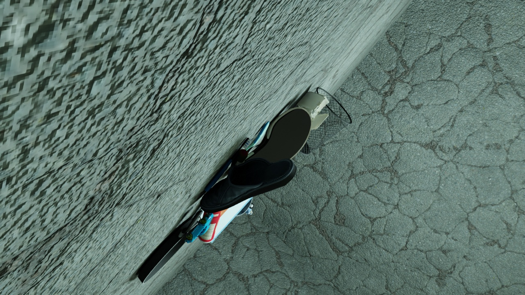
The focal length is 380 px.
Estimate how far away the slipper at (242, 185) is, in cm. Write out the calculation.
Edge pixels: (200, 205), (296, 167)
Real span across the line of sight: about 24.9 cm
Span in the image = sqrt((296 - 200)^2 + (205 - 167)^2) = 103 px
Distance = focal length * real span / span in the image = 380 * 24.9 / 103 = 91.9 cm
